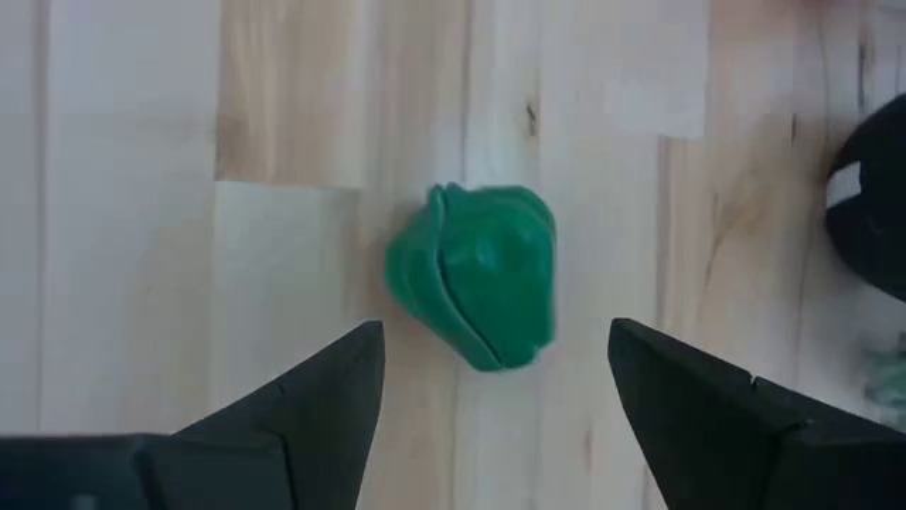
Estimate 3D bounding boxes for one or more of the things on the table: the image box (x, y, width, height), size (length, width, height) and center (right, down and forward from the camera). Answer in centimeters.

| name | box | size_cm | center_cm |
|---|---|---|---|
| green plastic object | [385, 184, 171, 187] | [5.0, 4.4, 4.3] | [0.3, 0.7, 13.6] |

